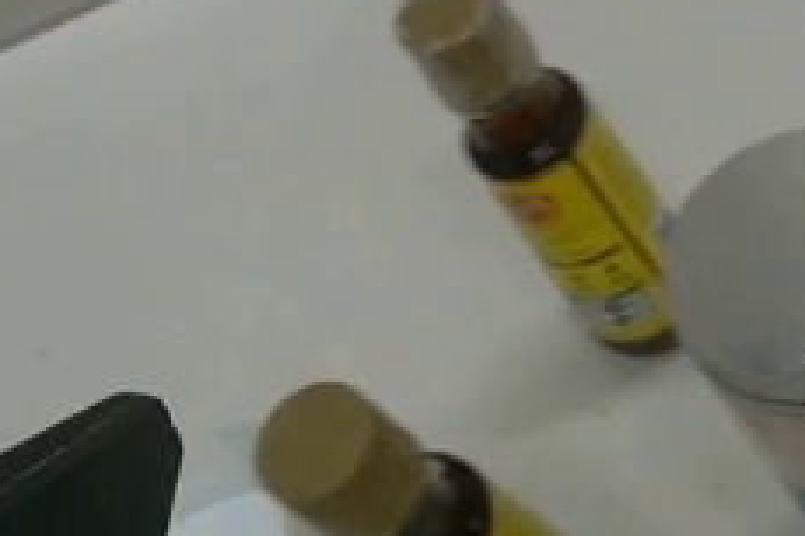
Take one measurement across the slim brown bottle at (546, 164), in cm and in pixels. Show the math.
True size: about 3.6 cm
Edges: (499, 197), (606, 124)
Size in pixels = sqrt((606 - 499)^2 + (197 - 124)^2) = 130 px
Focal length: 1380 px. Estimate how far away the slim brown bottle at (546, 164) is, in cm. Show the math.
Depth = focal length * true size / size in pixels = 1380 * 3.6 / 130 = 38.2 cm
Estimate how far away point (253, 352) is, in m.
0.509
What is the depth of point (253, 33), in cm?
60.9
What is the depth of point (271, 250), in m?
0.533
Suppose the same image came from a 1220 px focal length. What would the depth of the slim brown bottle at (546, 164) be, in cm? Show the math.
Depth = focal length * true size / size in pixels = 1220 * 3.6 / 130 = 33.8 cm
